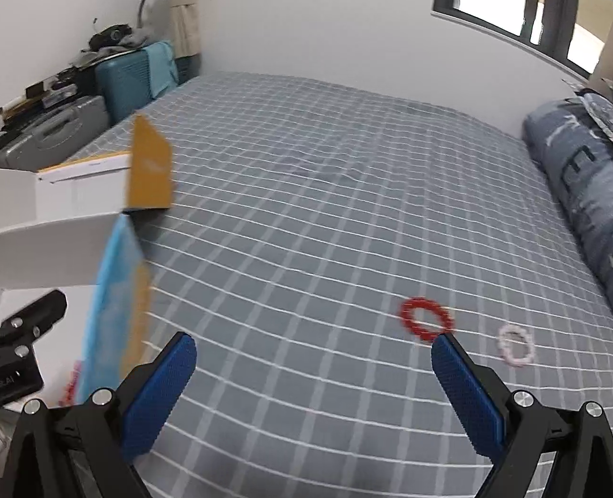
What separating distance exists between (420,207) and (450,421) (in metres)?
0.429

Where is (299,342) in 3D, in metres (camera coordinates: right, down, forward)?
(-0.009, 0.107, 0.322)

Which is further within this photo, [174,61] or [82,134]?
[174,61]

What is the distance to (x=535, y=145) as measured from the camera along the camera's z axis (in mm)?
773

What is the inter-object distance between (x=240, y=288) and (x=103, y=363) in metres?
0.209

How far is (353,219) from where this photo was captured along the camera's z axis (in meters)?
0.512

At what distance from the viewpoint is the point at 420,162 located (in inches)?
28.35

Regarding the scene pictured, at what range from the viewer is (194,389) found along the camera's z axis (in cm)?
27.0

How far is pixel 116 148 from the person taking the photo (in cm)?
68.7

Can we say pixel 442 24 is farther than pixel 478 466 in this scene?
Yes

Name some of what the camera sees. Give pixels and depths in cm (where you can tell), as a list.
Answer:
- grey case (57, 128)
- blue suitcase (128, 76): 80.4 cm
- bed (333, 211): 52.7 cm

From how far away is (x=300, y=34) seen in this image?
924mm

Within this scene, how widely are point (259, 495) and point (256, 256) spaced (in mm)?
313

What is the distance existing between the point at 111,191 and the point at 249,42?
92.8cm

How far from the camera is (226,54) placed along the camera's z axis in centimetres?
105.0

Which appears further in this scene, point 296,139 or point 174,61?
point 174,61

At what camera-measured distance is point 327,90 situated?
3.180ft

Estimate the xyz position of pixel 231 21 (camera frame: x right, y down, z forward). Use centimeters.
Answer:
(-32.8, -96.9, 93.6)
